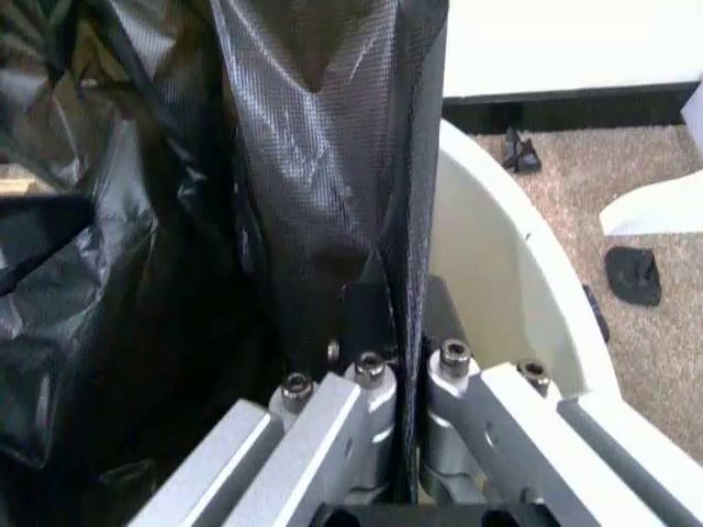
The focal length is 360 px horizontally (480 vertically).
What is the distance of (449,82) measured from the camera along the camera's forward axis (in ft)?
1.466

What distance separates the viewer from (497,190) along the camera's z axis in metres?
0.180

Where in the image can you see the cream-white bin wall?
(495, 273)

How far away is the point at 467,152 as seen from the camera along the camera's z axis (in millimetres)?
191
